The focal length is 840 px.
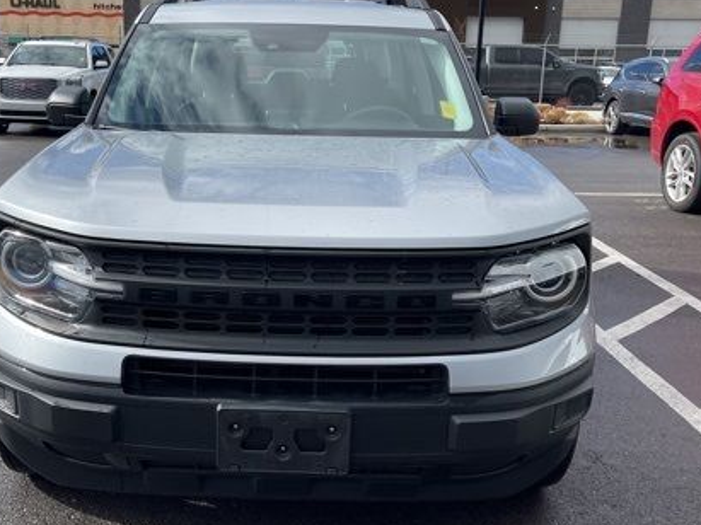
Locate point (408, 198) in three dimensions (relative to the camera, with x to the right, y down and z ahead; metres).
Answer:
(0.17, -0.19, 2.54)

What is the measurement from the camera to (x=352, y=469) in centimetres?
232

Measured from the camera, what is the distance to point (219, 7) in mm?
4251

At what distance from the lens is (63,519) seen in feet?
9.42

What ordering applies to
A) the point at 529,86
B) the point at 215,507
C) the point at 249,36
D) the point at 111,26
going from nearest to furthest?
the point at 215,507 < the point at 249,36 < the point at 529,86 < the point at 111,26

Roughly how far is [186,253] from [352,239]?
450mm

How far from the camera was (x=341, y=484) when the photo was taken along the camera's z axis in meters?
2.42

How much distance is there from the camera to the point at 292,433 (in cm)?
225

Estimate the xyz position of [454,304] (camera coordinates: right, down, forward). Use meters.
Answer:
(0.29, 0.12, 2.36)

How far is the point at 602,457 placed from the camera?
360 centimetres

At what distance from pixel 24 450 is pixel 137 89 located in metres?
1.76

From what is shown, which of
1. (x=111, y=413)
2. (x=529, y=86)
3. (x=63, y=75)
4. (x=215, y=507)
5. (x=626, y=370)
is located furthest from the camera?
(x=529, y=86)

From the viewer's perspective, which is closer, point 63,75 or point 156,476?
point 156,476

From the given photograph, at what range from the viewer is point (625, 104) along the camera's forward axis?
680 inches

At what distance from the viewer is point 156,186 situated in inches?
99.6

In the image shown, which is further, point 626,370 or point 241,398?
point 626,370

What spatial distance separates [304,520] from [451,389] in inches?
37.9

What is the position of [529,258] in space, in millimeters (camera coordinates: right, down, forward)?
(513, -12, 2477)

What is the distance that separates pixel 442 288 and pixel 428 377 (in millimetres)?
247

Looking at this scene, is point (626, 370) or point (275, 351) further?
point (626, 370)

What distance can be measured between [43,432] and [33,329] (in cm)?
29

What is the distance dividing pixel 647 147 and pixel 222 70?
580 inches

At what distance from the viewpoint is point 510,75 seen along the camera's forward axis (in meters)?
26.6
